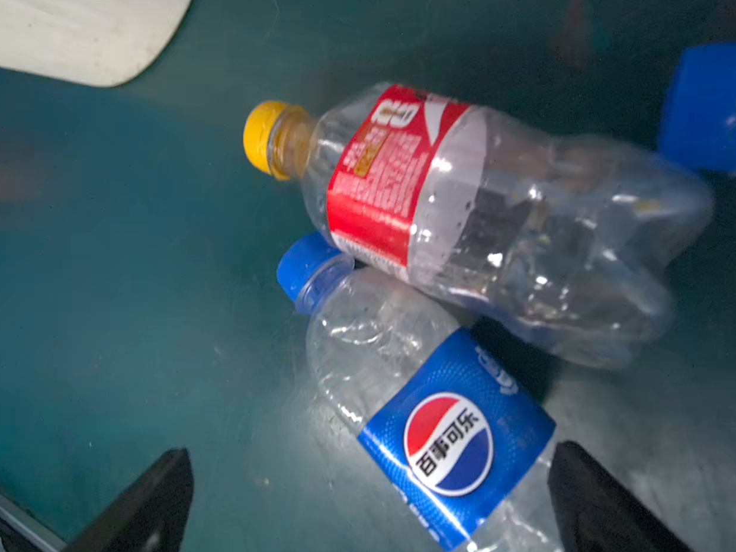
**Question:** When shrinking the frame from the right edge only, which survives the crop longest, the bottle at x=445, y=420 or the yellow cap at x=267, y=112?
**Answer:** the yellow cap

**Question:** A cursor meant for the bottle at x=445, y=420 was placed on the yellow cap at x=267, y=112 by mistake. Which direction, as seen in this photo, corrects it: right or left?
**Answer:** right

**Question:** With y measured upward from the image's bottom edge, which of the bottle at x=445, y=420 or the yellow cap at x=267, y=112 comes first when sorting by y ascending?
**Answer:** the bottle

